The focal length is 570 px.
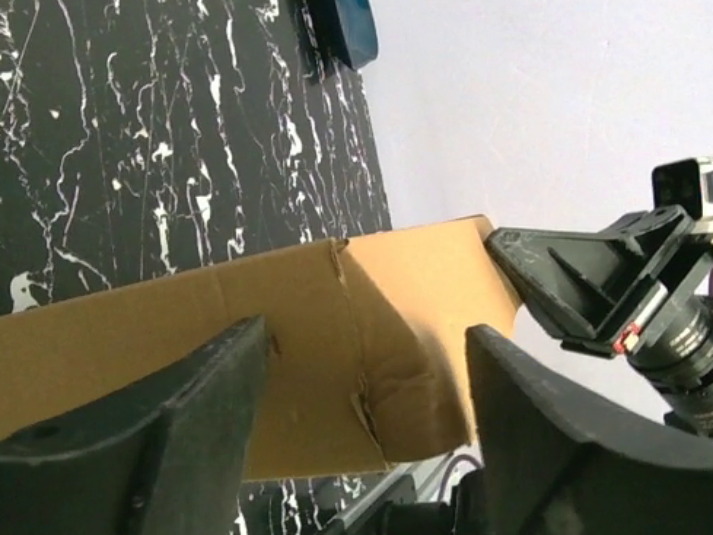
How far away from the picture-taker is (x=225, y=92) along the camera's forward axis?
46.0 centimetres

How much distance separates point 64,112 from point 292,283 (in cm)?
22.3

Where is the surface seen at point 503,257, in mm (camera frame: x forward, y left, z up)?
(321, -84, 6)

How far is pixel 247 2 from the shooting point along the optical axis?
52.8cm

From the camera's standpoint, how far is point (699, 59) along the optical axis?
714mm

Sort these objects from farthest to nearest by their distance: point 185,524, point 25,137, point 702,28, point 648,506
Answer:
point 702,28 > point 25,137 > point 185,524 > point 648,506

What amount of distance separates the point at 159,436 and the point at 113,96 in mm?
310

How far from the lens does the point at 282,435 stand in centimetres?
15.8

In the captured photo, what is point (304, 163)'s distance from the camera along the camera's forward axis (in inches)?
22.46

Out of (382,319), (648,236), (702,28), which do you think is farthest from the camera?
(702,28)

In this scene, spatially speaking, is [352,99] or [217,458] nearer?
[217,458]

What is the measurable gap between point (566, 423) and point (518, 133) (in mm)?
775

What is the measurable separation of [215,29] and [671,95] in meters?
0.589

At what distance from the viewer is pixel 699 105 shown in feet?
2.342

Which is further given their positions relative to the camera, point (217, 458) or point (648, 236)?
point (648, 236)

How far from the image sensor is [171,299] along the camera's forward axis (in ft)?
0.537

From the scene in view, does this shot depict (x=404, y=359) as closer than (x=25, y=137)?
Yes

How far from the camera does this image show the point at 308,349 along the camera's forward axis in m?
0.152

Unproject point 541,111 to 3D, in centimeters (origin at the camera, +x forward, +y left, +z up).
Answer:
(78.8, -26.0, 21.9)

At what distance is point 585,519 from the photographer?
76mm

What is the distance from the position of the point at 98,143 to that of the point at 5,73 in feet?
0.190

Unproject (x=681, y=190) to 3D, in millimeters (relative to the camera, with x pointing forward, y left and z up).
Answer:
(369, -215, 51)

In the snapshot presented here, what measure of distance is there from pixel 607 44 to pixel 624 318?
586mm
